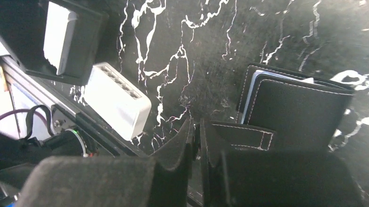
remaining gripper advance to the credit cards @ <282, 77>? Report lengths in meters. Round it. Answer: 0.03 meters
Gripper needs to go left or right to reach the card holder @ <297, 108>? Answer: Right
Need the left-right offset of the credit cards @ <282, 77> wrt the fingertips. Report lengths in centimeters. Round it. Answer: Right 7 centimeters
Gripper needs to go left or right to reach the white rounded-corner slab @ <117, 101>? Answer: Left
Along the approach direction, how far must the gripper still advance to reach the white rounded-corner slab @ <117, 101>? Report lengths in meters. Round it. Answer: 0.09 meters
